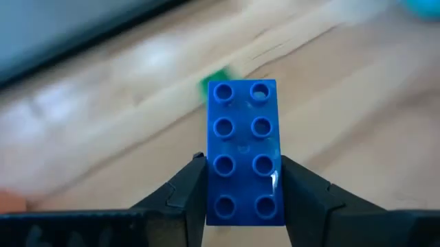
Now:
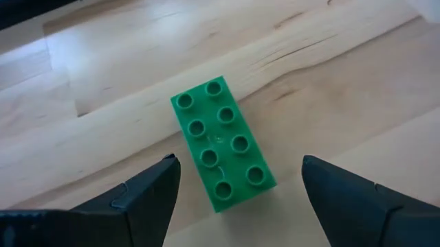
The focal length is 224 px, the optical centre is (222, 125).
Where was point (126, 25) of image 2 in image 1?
[158, 47]
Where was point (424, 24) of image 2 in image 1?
[345, 27]
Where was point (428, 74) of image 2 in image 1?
[348, 54]
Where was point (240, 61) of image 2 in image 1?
[235, 60]
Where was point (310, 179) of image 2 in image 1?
on the gripper
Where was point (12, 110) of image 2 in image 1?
[92, 105]
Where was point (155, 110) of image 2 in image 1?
[185, 94]
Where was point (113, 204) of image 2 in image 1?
on the gripper
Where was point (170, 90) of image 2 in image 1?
[193, 82]
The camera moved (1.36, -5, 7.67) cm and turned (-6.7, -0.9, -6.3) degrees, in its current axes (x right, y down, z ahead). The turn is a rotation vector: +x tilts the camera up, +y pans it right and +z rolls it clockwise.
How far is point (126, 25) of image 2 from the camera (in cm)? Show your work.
Match in image 1: (158, 47)
Lens distortion: small
Corrected for the turn = (158, 47) rotated by (6.7, 0.9, 6.3) degrees = (169, 10)
Shift in x = 169 − 126 = 43 px
Pixels from centre = 169 − 222 = -53 px
Depth = (focal length × move right − pixels from centre × move ahead) ÷ shift = (224 × 1.36 − (-53) × 7.67) ÷ 43 = (304.64 − (-406.51)) ÷ 43 = 711.15 ÷ 43 = 16.5 cm
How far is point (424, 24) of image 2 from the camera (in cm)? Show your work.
Match in image 1: (345, 27)
Lens distortion: small
Corrected for the turn = (345, 27) rotated by (6.7, 0.9, 6.3) degrees = (369, 9)
Shift in x = 369 − 424 = -55 px
Pixels from centre = 369 − 222 = 147 px
Depth = (focal length × move right − pixels from centre × move ahead) ÷ shift = (224 × 1.36 − 147 × 7.67) ÷ (-55) = (304.64 − 1127.49) ÷ (-55) = -822.85 ÷ (-55) = 15.0 cm
